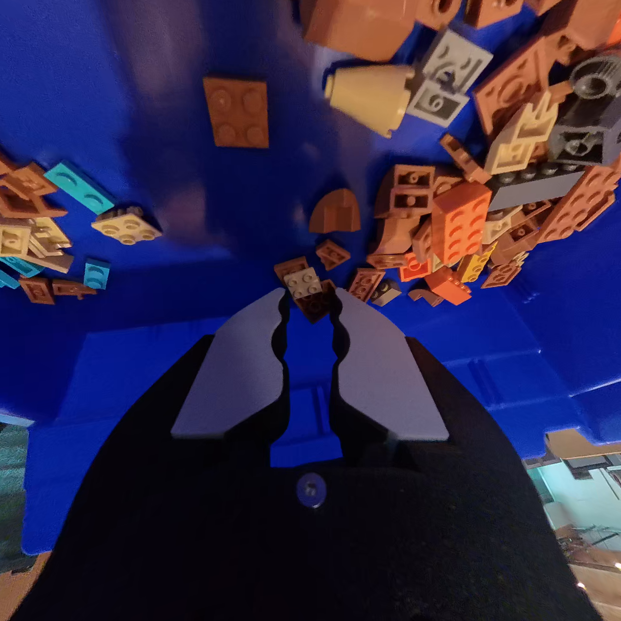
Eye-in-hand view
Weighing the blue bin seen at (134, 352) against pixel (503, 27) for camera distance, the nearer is pixel (503, 27).
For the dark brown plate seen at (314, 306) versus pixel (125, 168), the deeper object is the dark brown plate seen at (314, 306).
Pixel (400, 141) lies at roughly 0.090 m from the camera.
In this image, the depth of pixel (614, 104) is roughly 0.071 m.
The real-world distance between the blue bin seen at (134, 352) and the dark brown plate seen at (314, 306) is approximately 0.108 m.
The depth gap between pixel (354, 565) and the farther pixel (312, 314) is 0.111 m.
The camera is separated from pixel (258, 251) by 0.122 m.
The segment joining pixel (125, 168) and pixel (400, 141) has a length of 0.091 m.
